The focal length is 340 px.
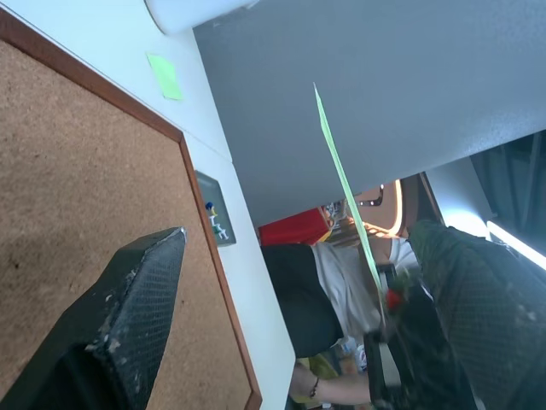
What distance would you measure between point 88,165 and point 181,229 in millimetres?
125

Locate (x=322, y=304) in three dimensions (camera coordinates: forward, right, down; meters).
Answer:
(0.968, 0.142, 0.280)

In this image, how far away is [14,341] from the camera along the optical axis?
0.123 meters

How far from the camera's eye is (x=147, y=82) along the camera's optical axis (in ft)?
1.296

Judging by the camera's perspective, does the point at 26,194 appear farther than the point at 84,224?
No

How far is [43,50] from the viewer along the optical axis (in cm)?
19.3

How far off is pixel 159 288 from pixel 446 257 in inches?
2.82

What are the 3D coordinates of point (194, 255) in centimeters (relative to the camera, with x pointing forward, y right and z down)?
(31.9, -7.4, 4.6)

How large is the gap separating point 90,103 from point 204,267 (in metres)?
0.180

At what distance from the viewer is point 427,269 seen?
3.81 inches

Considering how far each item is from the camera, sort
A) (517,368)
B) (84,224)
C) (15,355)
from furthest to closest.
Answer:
(84,224)
(15,355)
(517,368)

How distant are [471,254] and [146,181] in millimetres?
246

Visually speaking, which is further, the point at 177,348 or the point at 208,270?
the point at 208,270

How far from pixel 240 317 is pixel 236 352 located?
94mm

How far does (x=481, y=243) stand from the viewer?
0.250ft

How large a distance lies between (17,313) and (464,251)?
6.03 inches

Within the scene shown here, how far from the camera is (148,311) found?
0.073 m

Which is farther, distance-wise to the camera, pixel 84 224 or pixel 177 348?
pixel 177 348

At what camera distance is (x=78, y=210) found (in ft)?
0.588

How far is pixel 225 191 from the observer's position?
60.7 centimetres

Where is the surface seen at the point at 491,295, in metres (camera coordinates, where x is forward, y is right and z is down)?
(0.067, 0.044, 0.018)

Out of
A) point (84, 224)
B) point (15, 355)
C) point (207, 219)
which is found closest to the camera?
point (15, 355)

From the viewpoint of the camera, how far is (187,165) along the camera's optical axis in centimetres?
38.3
